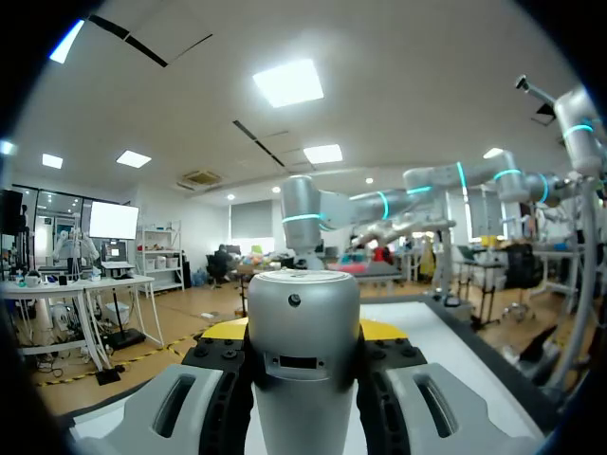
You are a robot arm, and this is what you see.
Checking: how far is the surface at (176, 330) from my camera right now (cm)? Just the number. 189.3
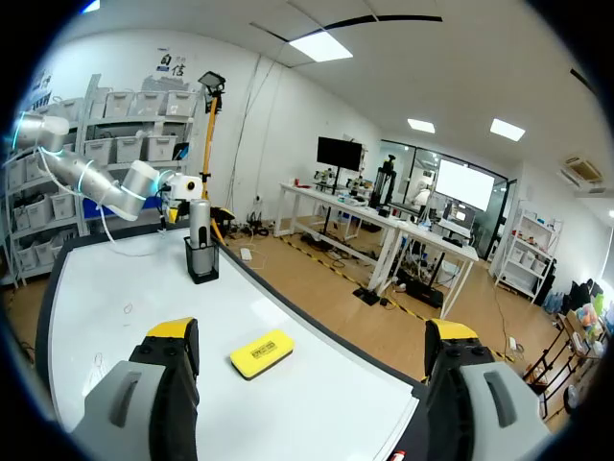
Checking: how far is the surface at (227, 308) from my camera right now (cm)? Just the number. 38.3
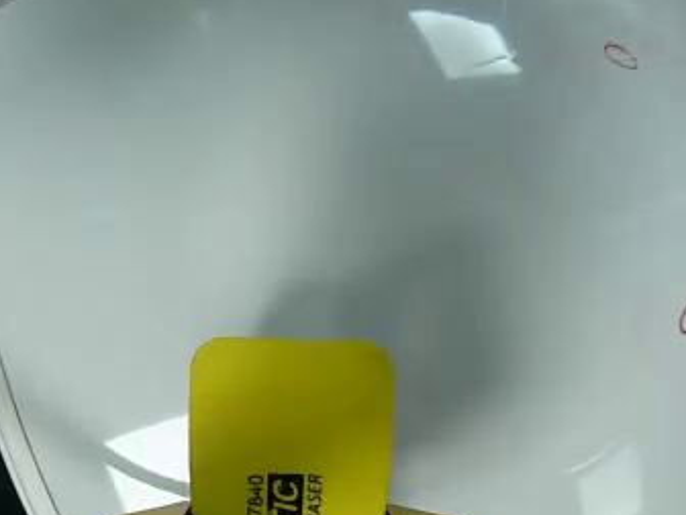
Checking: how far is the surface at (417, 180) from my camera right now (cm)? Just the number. 17.3
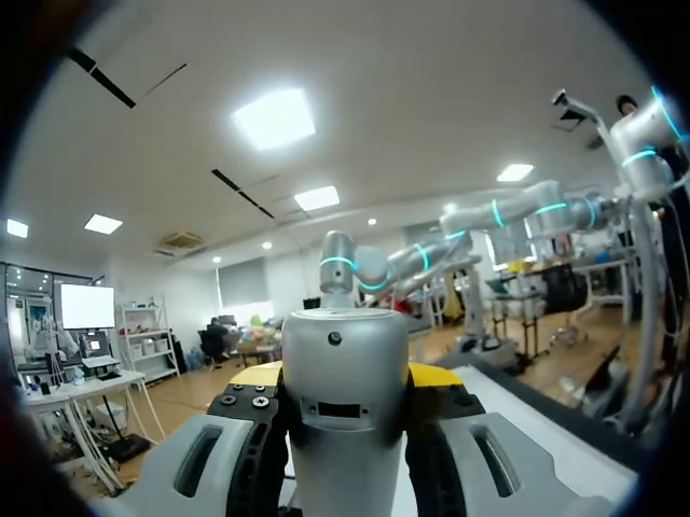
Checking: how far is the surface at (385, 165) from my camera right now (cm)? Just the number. 283.1
